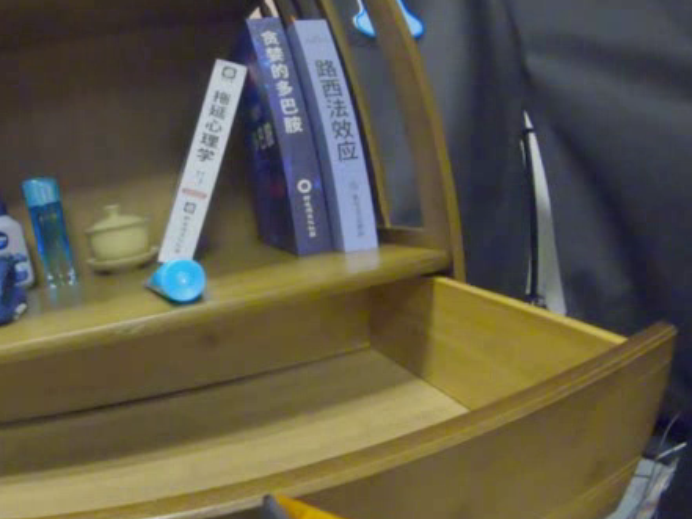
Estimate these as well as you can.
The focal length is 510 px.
Query: The small beige lidded pot located at (120, 239) is how far from the camera?
Result: 0.510 m
Query: the countertop located at (292, 286) vs the wooden drawer located at (528, 431), which is further away
Result: the countertop
Query: Which is closer to where the photo was taken from, point (320, 242) or point (328, 292)?
Result: point (328, 292)
Query: What's farther from the viewpoint: point (189, 256) or point (545, 283)?
Result: point (545, 283)
Query: What is the depth value of point (413, 397)?
Result: 0.399 m
Query: How far away from the viewer does point (314, 479) sit?
Result: 0.152 m
Query: In this picture, how far from the camera is point (71, 14)?
Result: 0.491 m
